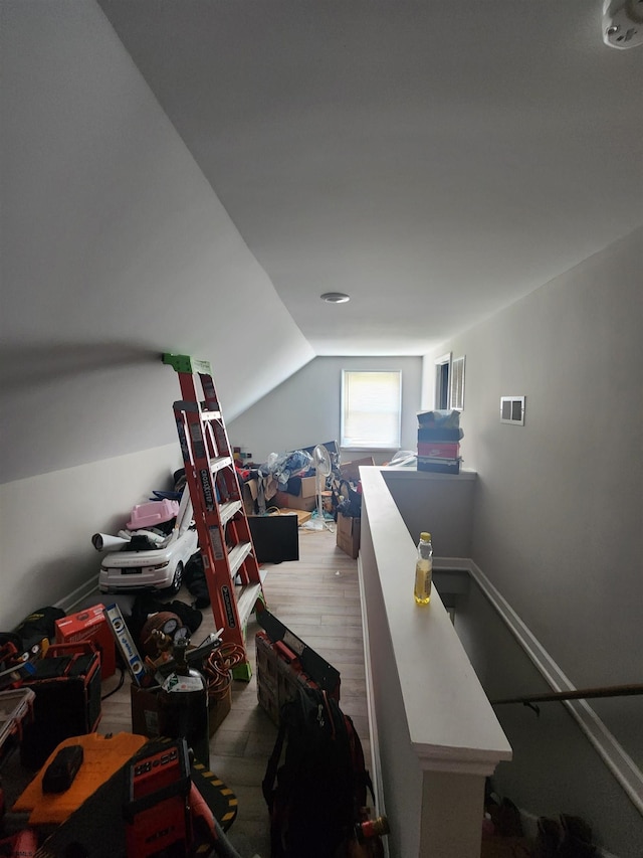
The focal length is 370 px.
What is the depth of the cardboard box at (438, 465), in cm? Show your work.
Opposite edges: (416, 464), (460, 466)
Actual size: about 38.3 cm
Size in pixels = sqrt((460 - 416)^2 + (466 - 464)^2) = 44 px
Distance = focal length * actual size / size in pixels = 370 * 38.3 / 44 = 322.1 cm
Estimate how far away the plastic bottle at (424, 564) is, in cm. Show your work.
Opposite edges: (426, 532), (421, 606)
Actual size: about 23.1 cm
Size in pixels = sqrt((426 - 421)^2 + (606 - 532)^2) = 74 px
Distance = focal length * actual size / size in pixels = 370 * 23.1 / 74 = 115.5 cm
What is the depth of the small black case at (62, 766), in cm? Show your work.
Opposite edges: (75, 744), (50, 794)
Actual size: about 18.5 cm
Size in pixels = sqrt((75 - 50)^2 + (794 - 744)^2) = 56 px
Distance = focal length * actual size / size in pixels = 370 * 18.5 / 56 = 122.2 cm
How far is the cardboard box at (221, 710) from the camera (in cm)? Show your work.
Opposite edges: (212, 691), (212, 738)
Actual size: about 21.1 cm
Size in pixels = 738 - 691 = 47 px
Distance = focal length * actual size / size in pixels = 370 * 21.1 / 47 = 166.1 cm
